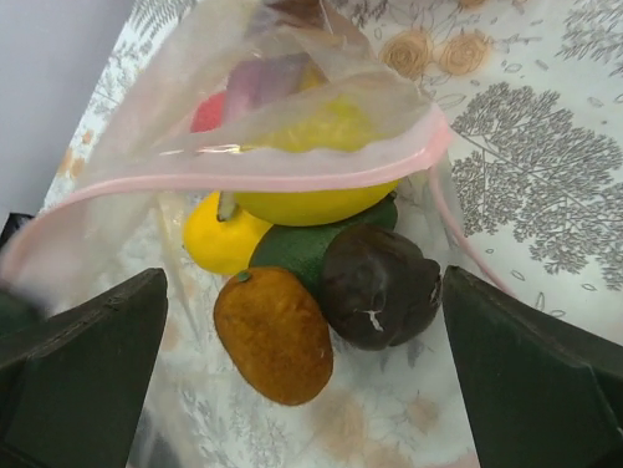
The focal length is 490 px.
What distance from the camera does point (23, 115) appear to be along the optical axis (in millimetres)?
568

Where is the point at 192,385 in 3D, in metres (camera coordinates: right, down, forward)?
(-0.093, 0.117, 0.381)

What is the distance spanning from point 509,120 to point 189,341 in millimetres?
283

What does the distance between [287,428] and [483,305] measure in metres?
0.240

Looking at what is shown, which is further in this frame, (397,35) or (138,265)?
(138,265)

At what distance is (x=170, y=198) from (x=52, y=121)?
267mm

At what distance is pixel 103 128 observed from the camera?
525 mm

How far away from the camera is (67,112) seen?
0.598 metres

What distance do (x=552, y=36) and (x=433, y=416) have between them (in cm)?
21.8

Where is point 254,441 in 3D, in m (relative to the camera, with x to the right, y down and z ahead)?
(-0.039, 0.141, 0.336)

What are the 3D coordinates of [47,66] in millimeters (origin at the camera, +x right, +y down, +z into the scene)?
(-309, -196, 559)

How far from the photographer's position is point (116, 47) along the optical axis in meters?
0.555

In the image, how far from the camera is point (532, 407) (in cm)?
9.1

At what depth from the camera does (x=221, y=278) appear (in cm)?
38.2

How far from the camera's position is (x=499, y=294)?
0.122 metres

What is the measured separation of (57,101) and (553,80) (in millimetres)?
554

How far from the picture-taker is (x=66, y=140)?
61.3cm

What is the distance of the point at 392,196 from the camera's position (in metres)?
0.273

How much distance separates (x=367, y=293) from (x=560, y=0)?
0.655 feet

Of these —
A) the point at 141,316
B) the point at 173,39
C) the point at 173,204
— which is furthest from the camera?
the point at 173,39

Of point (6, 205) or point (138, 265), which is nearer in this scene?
point (138, 265)

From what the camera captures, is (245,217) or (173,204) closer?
(245,217)

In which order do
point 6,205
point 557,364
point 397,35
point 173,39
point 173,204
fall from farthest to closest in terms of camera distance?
point 6,205, point 173,39, point 173,204, point 397,35, point 557,364
